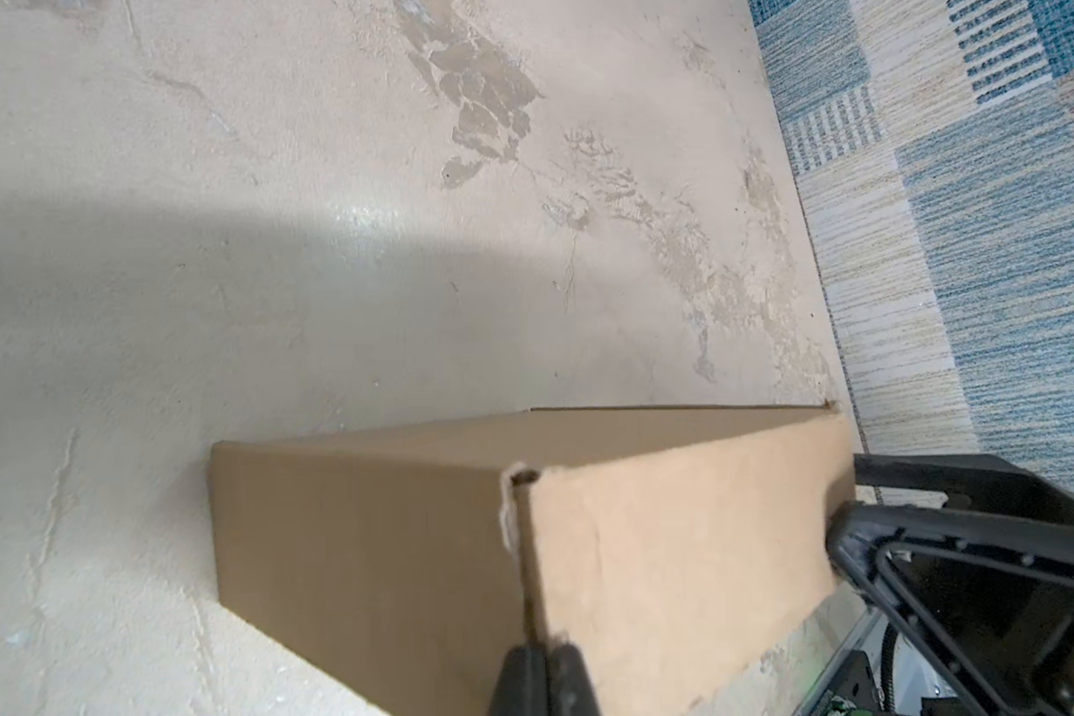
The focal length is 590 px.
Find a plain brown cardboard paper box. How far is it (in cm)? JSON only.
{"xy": [666, 509], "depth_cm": 12.1}
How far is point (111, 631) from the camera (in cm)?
17.7
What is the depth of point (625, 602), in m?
0.11
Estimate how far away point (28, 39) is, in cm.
19.5
